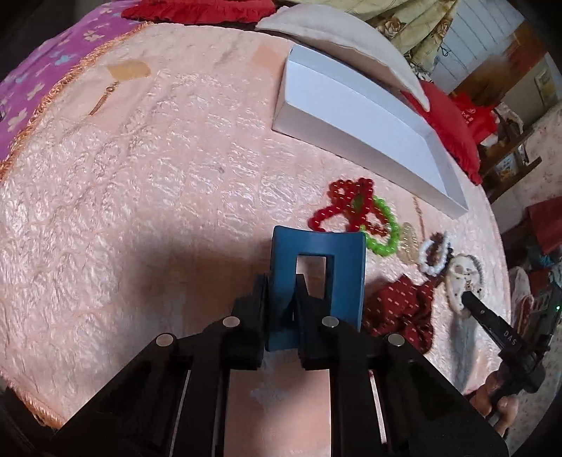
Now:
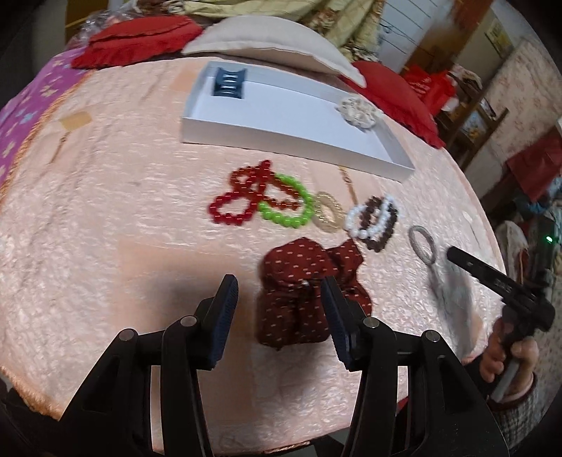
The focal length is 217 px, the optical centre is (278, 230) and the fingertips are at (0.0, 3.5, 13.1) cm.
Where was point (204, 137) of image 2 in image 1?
[301, 132]
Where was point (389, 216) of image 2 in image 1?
[447, 254]
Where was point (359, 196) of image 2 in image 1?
[426, 230]
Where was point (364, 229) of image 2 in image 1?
[432, 266]
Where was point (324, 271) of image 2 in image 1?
[410, 307]
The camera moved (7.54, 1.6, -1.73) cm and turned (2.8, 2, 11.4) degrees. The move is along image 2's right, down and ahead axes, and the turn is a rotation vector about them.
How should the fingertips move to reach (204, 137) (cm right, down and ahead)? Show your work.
In image 1: (301, 132)
Lens distortion: too large to triangulate
Depth: about 20.6 cm
Right of the camera: about -7.8 cm
Down from the camera: about -9.8 cm
From the fingertips = (right, down, depth) - fingertips = (-7.8, -9.8, 20.6) - (0.0, 3.5, 13.1) = (-7.8, -13.3, 7.5) cm
Between the fingers? no
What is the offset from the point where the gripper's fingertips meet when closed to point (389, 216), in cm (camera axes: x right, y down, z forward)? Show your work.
In image 1: (447, 254)
Lens distortion: too large to triangulate
Depth: about 23.4 cm
Right of the camera: about 13.3 cm
Down from the camera: about -1.7 cm
From the fingertips = (right, down, depth) - fingertips = (13.3, -1.7, 23.4) - (0.0, 3.5, 13.1) = (13.3, -5.2, 10.3) cm
Between the fingers? no
